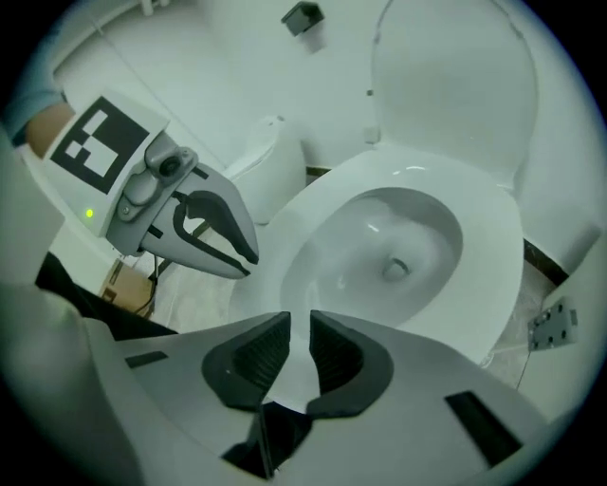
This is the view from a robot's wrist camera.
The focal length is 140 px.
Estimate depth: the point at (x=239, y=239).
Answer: Around 14.5 centimetres.
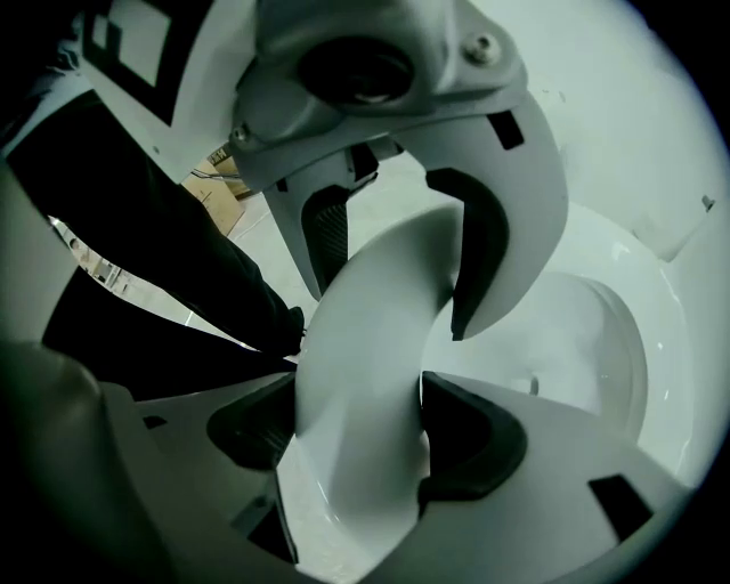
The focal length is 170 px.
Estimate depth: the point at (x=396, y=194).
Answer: Around 79.9 centimetres.
